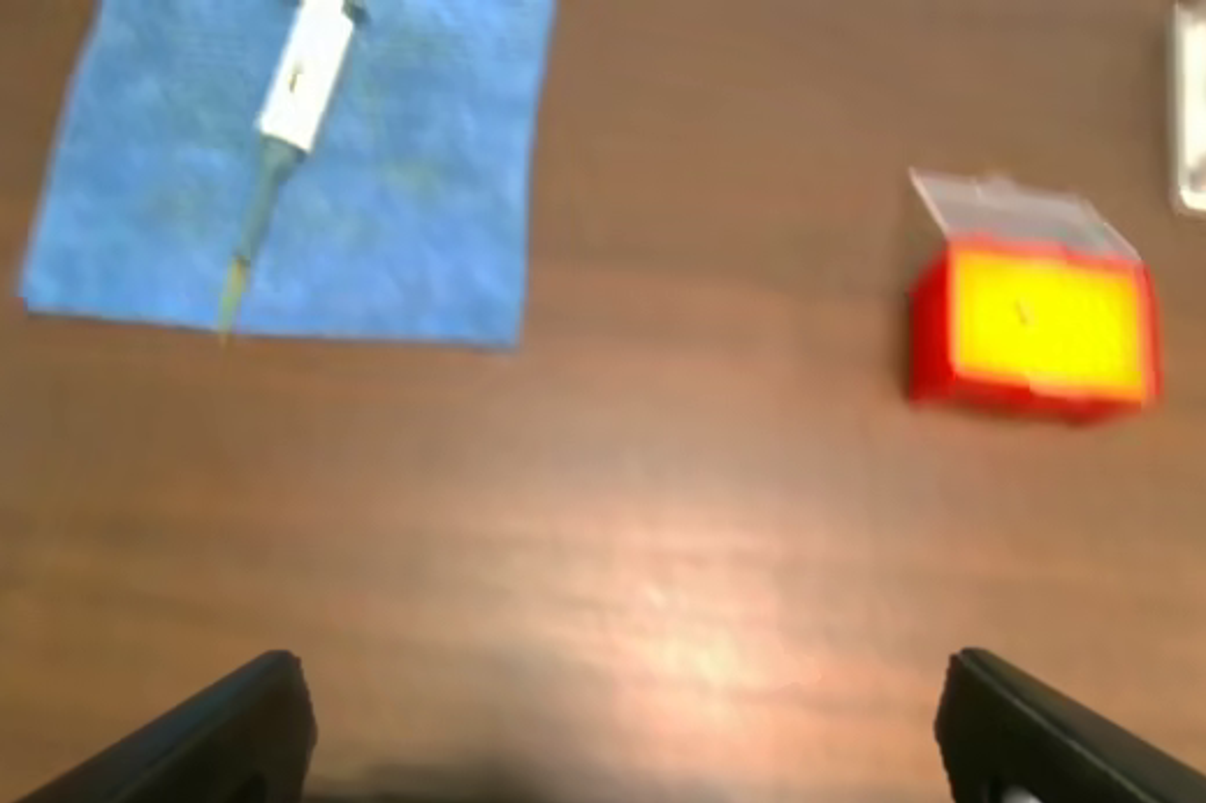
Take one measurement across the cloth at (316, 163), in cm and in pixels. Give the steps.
True size ≈ 29.6 cm
Edges: (51, 151), (531, 174)
Apparent size = sqrt((531 - 51)^2 + (174 - 151)^2) = 481 px
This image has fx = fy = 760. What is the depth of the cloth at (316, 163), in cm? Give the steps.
Distance from the camera = focal length * true size / apparent size = 760 * 29.6 / 481 = 46.8 cm
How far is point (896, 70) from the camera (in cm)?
52.9
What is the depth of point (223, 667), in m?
0.398
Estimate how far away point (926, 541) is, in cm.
44.4
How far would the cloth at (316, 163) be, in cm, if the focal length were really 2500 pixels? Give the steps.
Distance from the camera = focal length * true size / apparent size = 2500 * 29.6 / 481 = 153.8 cm
